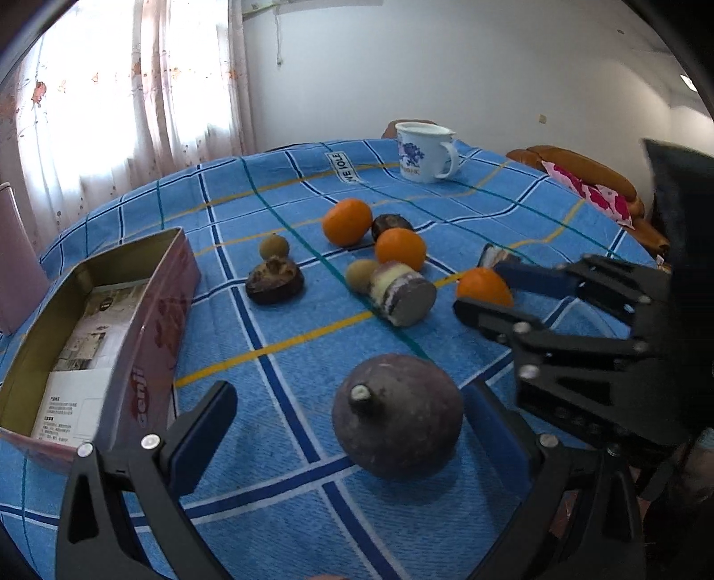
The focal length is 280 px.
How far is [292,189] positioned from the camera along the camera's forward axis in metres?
0.380

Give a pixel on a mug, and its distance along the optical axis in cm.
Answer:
(424,152), 37.7 cm

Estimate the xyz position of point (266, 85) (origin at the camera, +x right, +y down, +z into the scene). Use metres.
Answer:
(-0.750, -1.985, 1.784)

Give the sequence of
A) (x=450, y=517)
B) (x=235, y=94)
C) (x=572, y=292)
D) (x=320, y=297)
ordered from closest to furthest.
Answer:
1. (x=450, y=517)
2. (x=572, y=292)
3. (x=320, y=297)
4. (x=235, y=94)

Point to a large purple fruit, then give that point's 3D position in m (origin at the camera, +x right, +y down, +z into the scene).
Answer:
(397, 415), at (0.015, 0.035, 0.079)

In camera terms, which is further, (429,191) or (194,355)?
(429,191)

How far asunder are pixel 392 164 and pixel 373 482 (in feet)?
1.630

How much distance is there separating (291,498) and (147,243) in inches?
9.18

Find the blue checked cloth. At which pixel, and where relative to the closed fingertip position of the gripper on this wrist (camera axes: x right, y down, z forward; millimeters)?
[286, 348], offset (-36, -10, 23)

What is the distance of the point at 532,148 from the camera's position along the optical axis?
188.5cm

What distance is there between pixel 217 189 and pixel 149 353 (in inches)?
13.21

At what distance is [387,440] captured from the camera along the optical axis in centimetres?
7.8

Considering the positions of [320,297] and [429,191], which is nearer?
[320,297]

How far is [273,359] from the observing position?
0.482 feet

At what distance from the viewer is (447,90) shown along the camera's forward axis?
1752 mm

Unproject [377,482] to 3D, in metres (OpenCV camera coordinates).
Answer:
(0.012, 0.072, 0.094)

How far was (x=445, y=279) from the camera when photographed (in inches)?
7.83

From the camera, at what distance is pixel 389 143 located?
46.9cm

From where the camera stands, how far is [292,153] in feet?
1.326

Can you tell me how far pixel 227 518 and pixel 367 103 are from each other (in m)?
2.619

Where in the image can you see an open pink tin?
(111,321)
